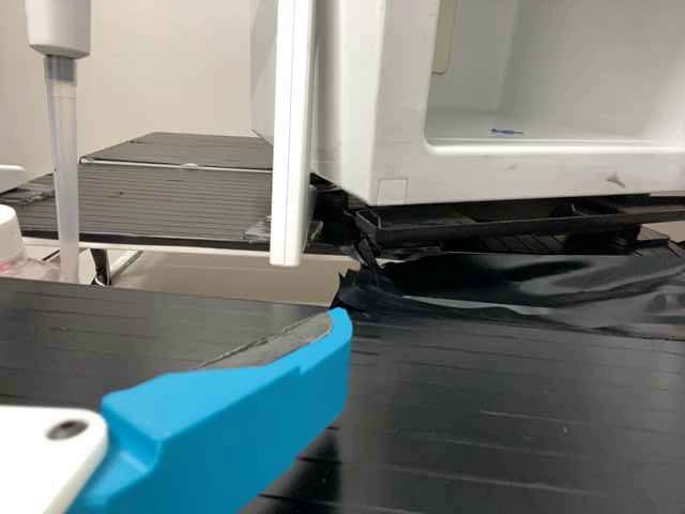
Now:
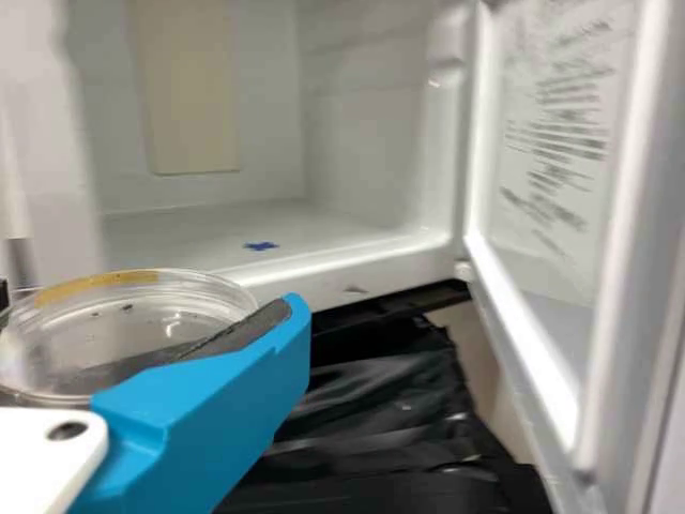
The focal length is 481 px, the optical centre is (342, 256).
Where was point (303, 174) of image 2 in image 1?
[512, 84]
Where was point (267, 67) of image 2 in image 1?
out of view
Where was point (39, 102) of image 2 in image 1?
out of view
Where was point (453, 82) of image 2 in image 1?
out of view
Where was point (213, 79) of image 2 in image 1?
out of view
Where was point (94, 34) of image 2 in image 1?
out of view
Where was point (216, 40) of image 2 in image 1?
out of view
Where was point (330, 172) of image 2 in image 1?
[550, 81]
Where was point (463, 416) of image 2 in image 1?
out of view
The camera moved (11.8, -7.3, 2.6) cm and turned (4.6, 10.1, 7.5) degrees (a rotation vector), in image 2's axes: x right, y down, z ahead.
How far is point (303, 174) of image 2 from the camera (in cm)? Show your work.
Match in image 1: (512, 84)
Lens distortion: small
Corrected for the turn = (512, 84) rotated by (-4.6, -10.1, -7.5) degrees = (399, 118)
Disparity in x = 399 - 303 = 96 px
Pixels from centre = 399 - 342 = 57 px
Depth = (focal length * move right - pixels from centre * move ahead) / disparity = (481 * 11.8 - 57 * 2.6) / 96 = (5675.8 - 148.2) / 96 = 5527.6 / 96 = 57.6 cm
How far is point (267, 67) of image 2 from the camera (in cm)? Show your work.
Match in image 1: out of view, so can't triangulate
Estimated depth ~ 53.5 cm
